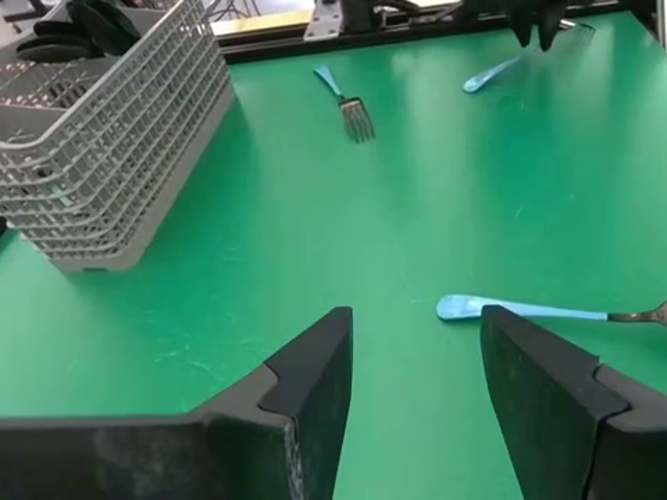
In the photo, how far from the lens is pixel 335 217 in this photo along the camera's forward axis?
1.340 ft

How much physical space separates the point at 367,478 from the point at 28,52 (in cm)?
43.7

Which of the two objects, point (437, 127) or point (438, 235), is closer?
point (438, 235)

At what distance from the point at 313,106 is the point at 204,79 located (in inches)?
4.97

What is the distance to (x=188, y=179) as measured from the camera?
498 millimetres

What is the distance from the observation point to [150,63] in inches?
17.44

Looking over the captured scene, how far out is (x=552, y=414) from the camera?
0.226ft

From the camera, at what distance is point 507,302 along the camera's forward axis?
306mm

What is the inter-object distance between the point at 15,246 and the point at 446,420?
456 millimetres

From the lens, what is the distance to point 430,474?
249 millimetres

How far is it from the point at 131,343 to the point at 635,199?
1.373ft

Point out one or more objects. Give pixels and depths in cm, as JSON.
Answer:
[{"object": "fork", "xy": [598, 313], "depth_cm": 27.7}]

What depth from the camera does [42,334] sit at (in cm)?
39.3

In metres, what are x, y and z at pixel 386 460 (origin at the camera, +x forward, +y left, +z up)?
(0.260, -0.032, -0.123)

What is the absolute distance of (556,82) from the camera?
0.477 meters

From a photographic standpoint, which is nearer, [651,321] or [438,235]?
[651,321]

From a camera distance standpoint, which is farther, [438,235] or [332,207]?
[332,207]

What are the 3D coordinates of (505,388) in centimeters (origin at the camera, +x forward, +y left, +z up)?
(8.8, -3.5, -2.8)
